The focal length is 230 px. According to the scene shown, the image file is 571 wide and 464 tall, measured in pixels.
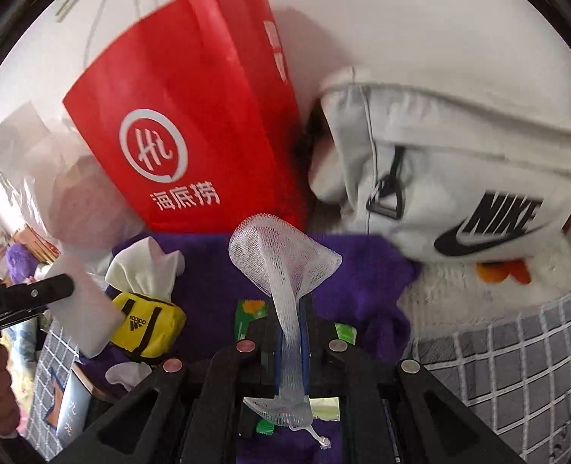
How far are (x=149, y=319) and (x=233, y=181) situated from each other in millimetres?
166

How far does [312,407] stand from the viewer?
12.6cm

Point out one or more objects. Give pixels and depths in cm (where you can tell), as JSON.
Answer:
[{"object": "grey Nike bag", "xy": [457, 164], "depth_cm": 13.6}, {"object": "white cloth", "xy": [145, 267], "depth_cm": 23.1}, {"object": "white mesh net", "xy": [284, 259]}]

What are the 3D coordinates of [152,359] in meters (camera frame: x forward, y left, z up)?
(0.172, 0.127, -0.118)

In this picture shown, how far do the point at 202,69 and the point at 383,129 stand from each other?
0.141 metres

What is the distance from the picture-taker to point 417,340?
16.1 cm

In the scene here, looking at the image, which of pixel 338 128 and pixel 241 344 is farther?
pixel 338 128

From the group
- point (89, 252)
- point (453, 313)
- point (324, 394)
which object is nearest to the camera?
point (324, 394)

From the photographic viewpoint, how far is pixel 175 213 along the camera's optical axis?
0.257 meters

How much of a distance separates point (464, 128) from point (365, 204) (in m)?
0.109

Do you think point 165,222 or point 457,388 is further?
point 165,222

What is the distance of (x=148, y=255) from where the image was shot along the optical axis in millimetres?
230

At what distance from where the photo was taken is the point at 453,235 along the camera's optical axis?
0.543 ft

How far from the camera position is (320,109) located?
196mm

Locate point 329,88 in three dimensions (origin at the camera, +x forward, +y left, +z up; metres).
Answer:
(0.159, -0.034, 0.114)

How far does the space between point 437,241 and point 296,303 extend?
15.2 cm

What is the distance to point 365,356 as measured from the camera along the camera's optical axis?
0.071 metres

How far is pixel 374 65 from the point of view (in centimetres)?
20.2
